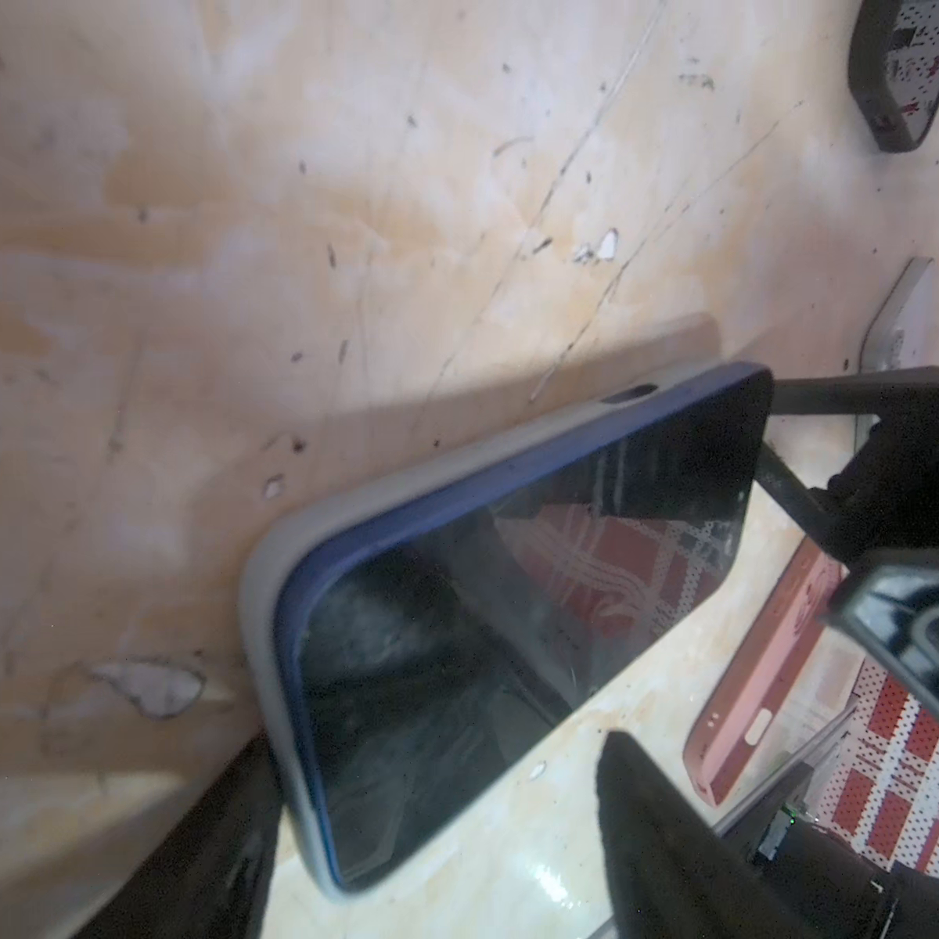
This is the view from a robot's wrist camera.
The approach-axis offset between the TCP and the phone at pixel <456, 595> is 10 mm.
